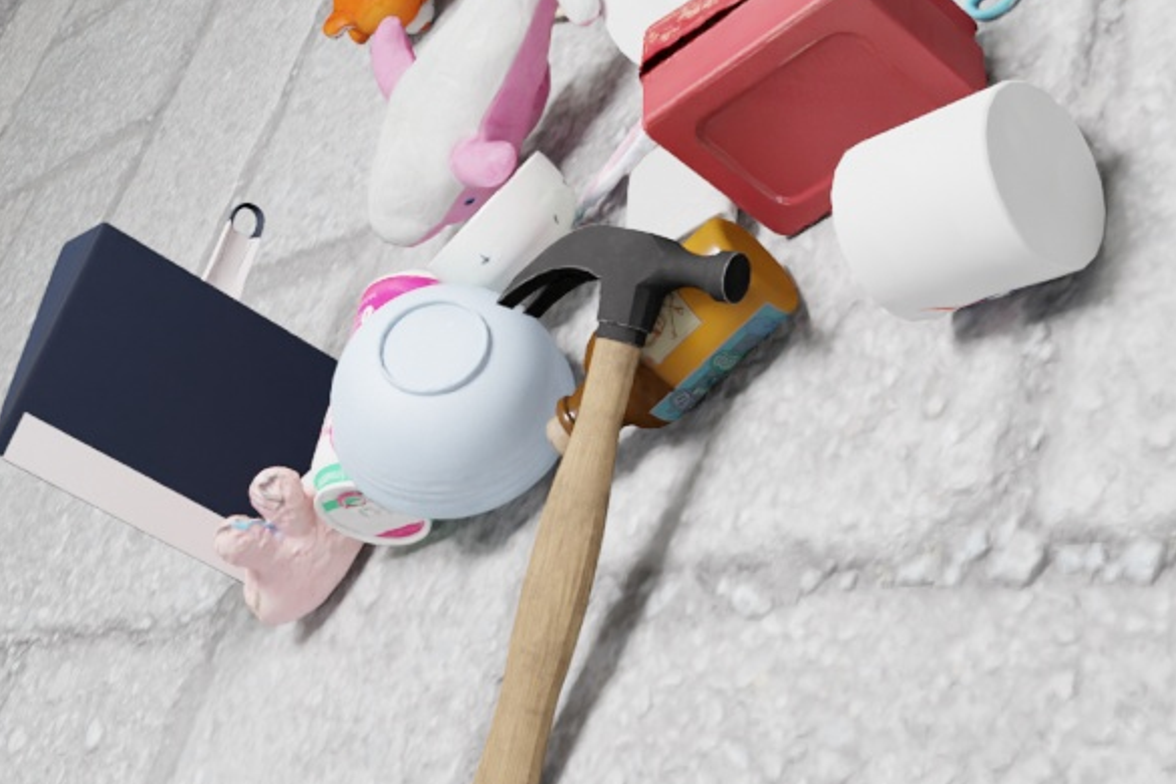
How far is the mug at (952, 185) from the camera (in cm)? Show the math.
Endpoints: (836, 243), (1094, 157)
True size ≈ 12.9 cm
Size in the image = √((1094 - 836)² + (243 - 157)²) = 272 px
Focal length ≈ 1840 px
Depth = focal length × true size / size in the image = 1840 × 12.9 / 272 = 87.3 cm
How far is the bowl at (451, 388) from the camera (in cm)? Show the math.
Endpoints: (330, 389), (574, 389)
True size ≈ 14.5 cm
Size in the image = 574 - 330 = 244 px
Depth = focal length × true size / size in the image = 1840 × 14.5 / 244 = 109.3 cm
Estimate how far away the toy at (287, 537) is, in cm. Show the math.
Endpoints: (249, 487), (339, 587)
True size ≈ 8.7 cm
Size in the image = √((339 - 249)² + (587 - 487)²) = 135 px
Depth = focal length × true size / size in the image = 1840 × 8.7 / 135 = 118.6 cm
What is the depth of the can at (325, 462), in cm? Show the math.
Endpoints: (377, 279), (370, 546)
True size ≈ 17.2 cm
Size in the image = √((377 - 370)² + (546 - 279)²) = 267 px
Depth = focal length × true size / size in the image = 1840 × 17.2 / 267 = 118.5 cm
